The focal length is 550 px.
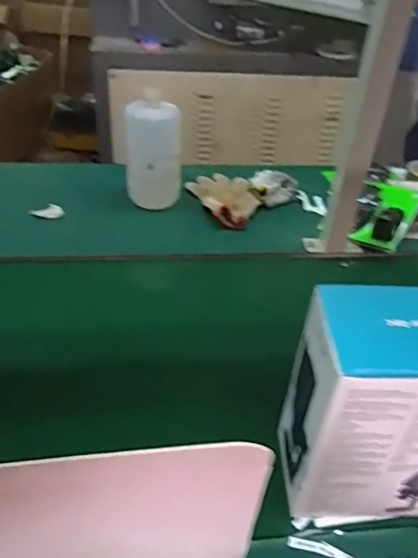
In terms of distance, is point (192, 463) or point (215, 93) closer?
point (192, 463)

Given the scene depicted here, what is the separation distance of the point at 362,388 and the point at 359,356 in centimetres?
2.8

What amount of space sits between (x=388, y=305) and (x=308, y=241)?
1.599 ft

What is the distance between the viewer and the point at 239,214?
1.029 metres

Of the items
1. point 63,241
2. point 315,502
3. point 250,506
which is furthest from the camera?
point 63,241

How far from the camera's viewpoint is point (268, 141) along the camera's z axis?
7.150 ft

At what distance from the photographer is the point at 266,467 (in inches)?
8.76

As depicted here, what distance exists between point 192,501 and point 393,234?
842 mm

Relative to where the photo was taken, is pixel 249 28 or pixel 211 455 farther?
pixel 249 28

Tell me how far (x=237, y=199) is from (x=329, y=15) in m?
1.171

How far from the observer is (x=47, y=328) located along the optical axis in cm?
96.3

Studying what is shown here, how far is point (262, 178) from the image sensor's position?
43.65 inches

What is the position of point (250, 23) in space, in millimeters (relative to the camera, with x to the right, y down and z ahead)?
(140, -841, 1921)

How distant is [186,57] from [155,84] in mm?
140

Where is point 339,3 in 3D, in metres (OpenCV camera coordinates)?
(0.433, -0.897, 1.900)

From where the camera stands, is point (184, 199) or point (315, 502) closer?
point (315, 502)

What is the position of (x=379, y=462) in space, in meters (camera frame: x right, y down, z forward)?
(0.163, 0.175, 0.506)

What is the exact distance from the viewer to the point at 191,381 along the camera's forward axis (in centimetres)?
77.1

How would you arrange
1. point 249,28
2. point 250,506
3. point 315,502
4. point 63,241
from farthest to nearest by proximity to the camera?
1. point 249,28
2. point 63,241
3. point 315,502
4. point 250,506

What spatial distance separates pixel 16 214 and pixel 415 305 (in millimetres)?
802

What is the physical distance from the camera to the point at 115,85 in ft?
6.497

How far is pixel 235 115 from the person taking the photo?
2.112 metres

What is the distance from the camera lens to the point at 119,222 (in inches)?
42.20
